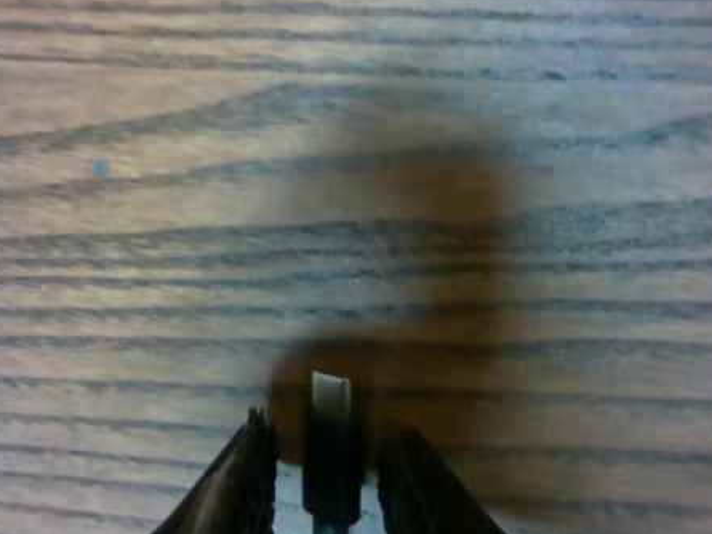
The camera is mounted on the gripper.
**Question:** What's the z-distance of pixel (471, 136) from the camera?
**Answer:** 3.6 inches.

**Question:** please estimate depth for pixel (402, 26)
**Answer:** 3.6 inches.

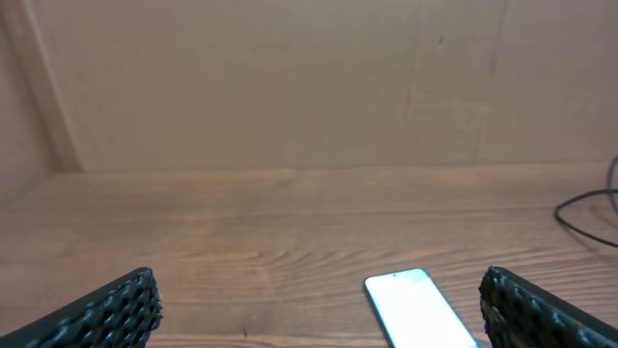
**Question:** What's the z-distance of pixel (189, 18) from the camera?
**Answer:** 21.2 inches.

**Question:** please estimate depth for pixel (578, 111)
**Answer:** 23.1 inches.

